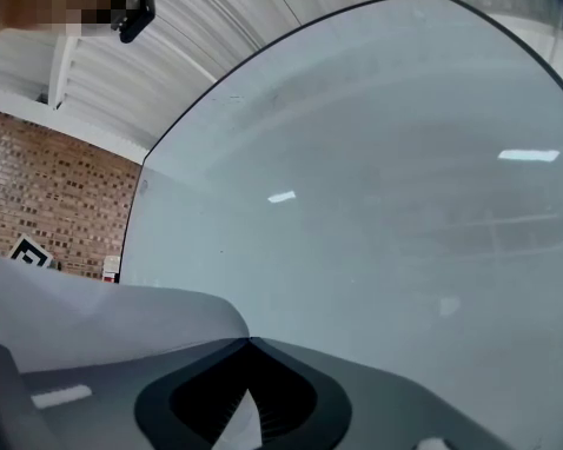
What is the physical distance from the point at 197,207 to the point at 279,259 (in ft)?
0.65

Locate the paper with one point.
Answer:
(106, 318)

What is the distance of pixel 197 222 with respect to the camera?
28.9 cm

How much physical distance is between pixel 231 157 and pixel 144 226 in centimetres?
36.9

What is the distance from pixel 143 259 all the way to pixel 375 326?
20.45 inches

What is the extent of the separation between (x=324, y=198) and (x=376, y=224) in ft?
0.19

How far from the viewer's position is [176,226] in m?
0.33

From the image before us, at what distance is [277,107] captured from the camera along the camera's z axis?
26.2 centimetres

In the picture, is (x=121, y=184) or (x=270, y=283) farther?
(x=121, y=184)

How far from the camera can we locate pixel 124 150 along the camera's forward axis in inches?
51.87

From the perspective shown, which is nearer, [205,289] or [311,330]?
[311,330]

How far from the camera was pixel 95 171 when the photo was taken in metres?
1.08

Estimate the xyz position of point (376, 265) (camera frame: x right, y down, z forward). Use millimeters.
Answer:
(81, 32, 144)

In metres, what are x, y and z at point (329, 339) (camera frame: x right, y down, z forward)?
(0.047, 0.102, 0.142)

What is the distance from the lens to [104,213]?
1.12 metres

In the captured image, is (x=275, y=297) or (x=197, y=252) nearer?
(x=275, y=297)

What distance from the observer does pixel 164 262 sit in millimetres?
319

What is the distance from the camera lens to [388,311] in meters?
0.13
